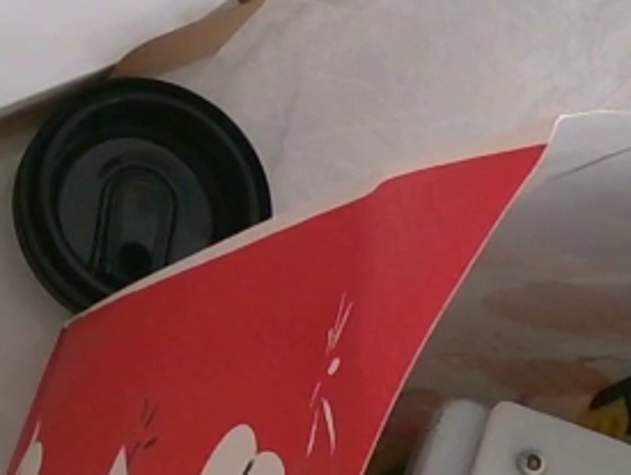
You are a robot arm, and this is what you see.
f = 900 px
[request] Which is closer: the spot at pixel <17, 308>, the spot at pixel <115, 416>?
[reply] spot at pixel <115, 416>
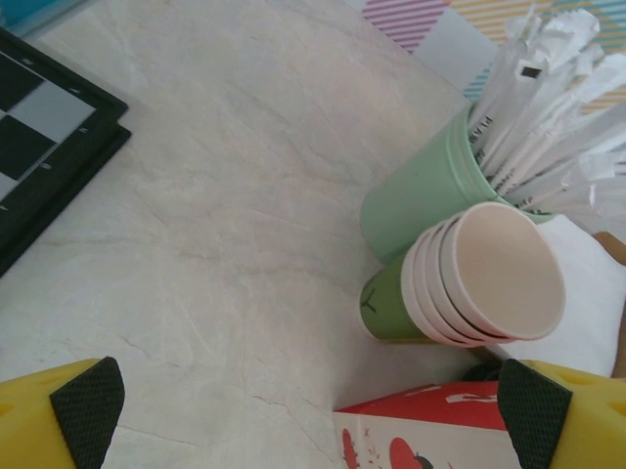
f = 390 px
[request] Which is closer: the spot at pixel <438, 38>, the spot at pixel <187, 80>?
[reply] spot at pixel <187, 80>
